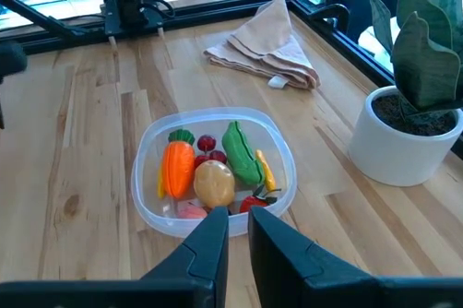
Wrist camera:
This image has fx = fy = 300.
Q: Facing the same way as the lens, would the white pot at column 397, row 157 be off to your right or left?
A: right
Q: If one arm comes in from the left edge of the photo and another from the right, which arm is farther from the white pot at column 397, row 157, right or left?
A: left
